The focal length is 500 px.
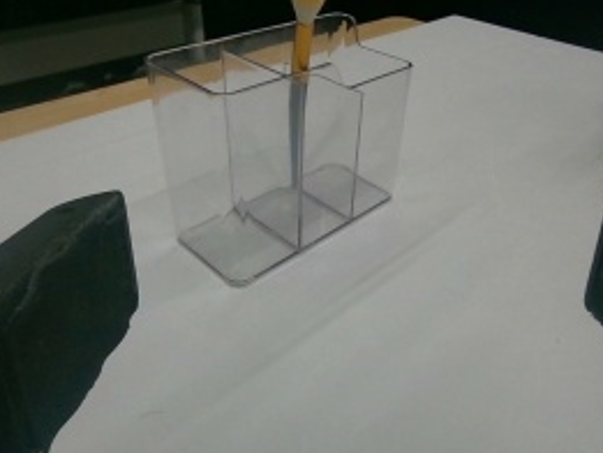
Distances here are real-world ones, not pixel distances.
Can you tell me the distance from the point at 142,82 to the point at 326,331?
1.267 feet

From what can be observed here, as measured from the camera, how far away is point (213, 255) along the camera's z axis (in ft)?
0.841

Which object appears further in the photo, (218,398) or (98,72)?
(98,72)

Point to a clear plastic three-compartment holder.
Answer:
(283, 179)

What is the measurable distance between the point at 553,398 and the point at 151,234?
21.9 centimetres

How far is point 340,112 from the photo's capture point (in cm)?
24.4

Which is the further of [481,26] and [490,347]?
[481,26]

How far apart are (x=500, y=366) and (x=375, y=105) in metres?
0.142

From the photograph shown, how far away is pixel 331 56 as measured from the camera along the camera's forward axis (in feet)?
0.984

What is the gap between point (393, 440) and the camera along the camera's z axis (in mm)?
186

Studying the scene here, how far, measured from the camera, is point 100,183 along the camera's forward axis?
33.3 cm

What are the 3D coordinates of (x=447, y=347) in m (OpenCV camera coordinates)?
(0.066, 0.055, 0.223)

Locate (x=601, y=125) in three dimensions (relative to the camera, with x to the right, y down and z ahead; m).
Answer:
(0.256, -0.086, 0.415)

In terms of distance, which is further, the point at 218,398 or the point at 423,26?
the point at 423,26

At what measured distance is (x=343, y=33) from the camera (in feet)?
0.967

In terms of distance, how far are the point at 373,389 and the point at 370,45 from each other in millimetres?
472

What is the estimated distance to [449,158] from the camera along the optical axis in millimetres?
367

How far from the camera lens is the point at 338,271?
10.40 inches
